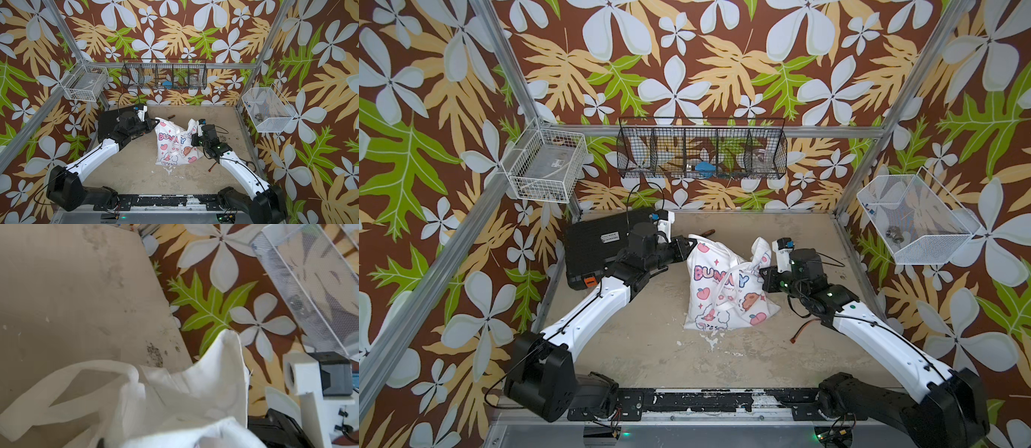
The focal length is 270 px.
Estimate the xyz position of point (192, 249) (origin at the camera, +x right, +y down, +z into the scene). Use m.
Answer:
(0.032, -0.240, 0.790)

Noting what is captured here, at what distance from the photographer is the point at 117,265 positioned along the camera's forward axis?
615 mm

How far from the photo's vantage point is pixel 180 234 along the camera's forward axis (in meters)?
0.803

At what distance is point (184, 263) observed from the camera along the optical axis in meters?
0.807

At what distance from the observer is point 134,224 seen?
2.622 ft

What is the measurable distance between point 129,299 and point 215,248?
302 mm

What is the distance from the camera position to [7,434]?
0.287 metres

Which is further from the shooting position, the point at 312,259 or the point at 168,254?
the point at 168,254

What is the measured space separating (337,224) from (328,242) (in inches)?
1.41

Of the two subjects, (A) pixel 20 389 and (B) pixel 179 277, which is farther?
(B) pixel 179 277

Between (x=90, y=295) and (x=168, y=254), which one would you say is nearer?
(x=90, y=295)

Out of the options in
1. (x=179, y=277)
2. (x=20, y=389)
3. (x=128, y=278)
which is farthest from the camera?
(x=179, y=277)

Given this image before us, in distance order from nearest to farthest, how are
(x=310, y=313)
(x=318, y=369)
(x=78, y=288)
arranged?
(x=318, y=369) → (x=78, y=288) → (x=310, y=313)

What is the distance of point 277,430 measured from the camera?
0.305 m

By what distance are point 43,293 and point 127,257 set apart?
0.305 metres

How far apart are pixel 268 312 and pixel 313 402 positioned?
1.535 feet

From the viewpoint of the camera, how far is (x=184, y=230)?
79.7cm

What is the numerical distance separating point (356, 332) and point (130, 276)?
1.601 feet

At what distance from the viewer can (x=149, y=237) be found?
33.45 inches

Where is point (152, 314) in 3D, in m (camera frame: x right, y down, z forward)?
(-0.072, -0.051, 0.665)

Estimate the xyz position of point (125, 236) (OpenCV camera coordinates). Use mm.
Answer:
(-147, -253, 697)

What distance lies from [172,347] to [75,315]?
296mm

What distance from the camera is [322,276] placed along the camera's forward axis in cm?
66.2
